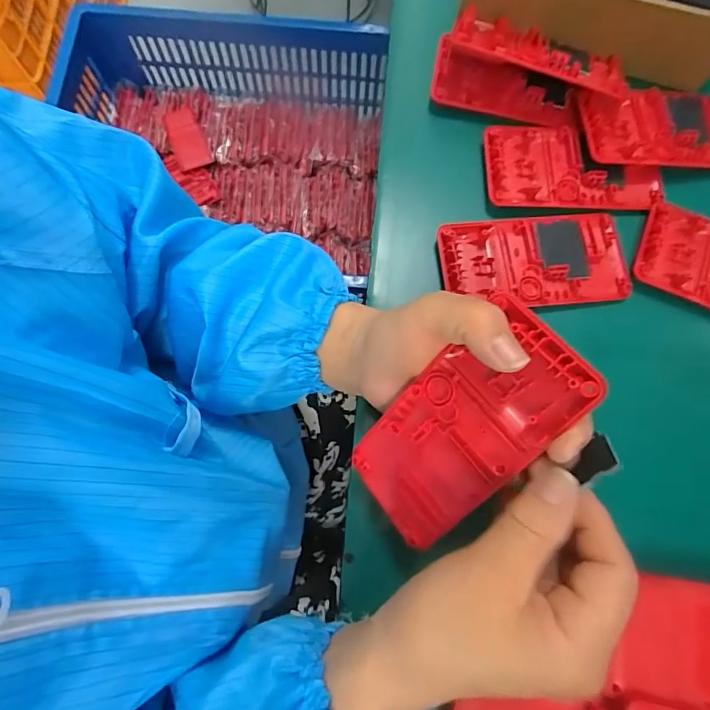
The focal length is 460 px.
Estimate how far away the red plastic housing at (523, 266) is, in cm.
29.8
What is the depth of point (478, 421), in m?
0.200
